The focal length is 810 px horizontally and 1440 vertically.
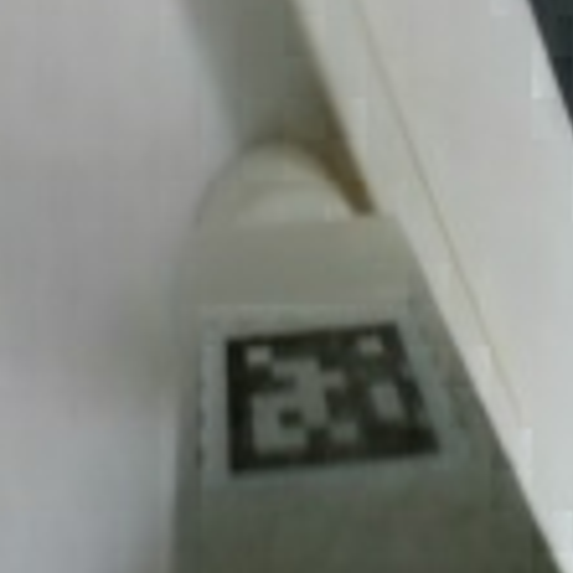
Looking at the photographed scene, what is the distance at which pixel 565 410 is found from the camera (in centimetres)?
12.7

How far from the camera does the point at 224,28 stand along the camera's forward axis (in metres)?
0.138

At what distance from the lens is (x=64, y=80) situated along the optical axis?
137 millimetres

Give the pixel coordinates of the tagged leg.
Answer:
(338, 462)

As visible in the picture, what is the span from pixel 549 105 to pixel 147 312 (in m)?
0.070

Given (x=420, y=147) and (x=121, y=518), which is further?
(x=121, y=518)

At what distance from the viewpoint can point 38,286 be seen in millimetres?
141

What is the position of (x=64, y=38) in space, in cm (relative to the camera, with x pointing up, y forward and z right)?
(2.3, 13.6, -3.7)

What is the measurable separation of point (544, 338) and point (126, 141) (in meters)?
0.071

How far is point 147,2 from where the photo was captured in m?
0.136

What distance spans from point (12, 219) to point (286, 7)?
51 millimetres

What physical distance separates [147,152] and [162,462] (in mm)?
31

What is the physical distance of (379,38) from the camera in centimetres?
11.6

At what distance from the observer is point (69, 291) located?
5.56 inches

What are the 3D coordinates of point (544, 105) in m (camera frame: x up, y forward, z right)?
(0.015, 0.120, 0.038)

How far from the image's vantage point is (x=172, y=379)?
0.145 metres

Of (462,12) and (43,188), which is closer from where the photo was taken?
(462,12)
